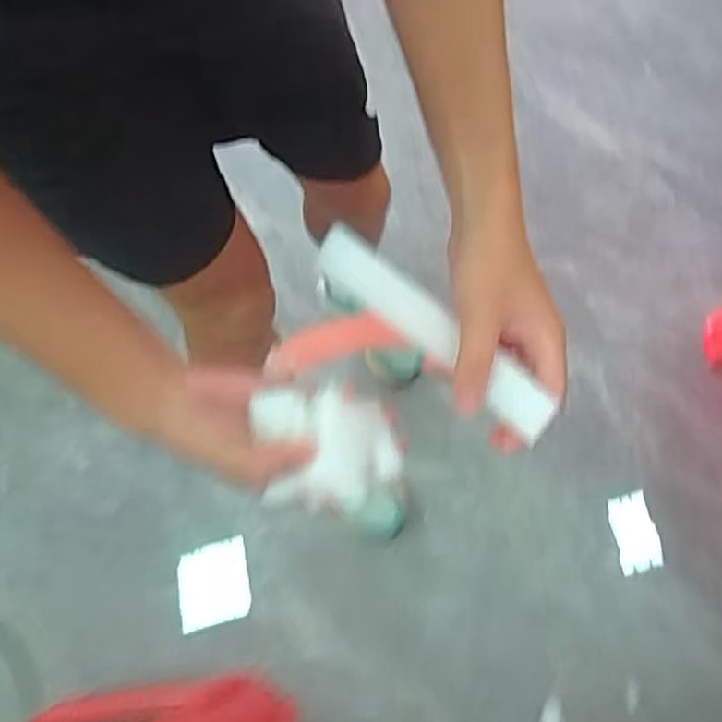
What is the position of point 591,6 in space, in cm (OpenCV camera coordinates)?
(55.3, -85.2, 149.8)

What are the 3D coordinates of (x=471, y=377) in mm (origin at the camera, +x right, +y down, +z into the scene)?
(65, 9, 383)

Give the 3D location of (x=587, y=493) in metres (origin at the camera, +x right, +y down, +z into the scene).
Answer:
(0.373, 0.215, 1.069)

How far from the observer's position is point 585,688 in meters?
0.977

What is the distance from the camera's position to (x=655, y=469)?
1.063m

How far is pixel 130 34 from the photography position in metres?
0.500

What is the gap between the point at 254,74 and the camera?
68.2 cm

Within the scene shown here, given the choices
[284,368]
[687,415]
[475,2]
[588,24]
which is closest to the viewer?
[475,2]

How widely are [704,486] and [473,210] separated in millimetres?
861

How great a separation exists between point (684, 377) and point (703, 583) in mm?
339

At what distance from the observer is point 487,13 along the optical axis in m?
0.386

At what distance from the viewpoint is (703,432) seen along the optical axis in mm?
1063

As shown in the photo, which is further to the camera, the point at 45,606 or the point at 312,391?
the point at 45,606

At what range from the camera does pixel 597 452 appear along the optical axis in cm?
109.1

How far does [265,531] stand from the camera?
1155 millimetres

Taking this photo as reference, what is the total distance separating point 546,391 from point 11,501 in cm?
116.1

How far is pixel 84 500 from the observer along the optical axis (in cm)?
124.2

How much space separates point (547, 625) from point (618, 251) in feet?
2.203

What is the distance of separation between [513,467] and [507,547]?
127mm

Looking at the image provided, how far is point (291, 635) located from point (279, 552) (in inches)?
4.94

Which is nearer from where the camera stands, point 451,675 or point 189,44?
point 189,44

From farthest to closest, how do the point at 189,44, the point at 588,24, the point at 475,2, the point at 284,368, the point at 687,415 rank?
1. the point at 588,24
2. the point at 687,415
3. the point at 189,44
4. the point at 284,368
5. the point at 475,2

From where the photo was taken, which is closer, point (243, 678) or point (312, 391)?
point (312, 391)
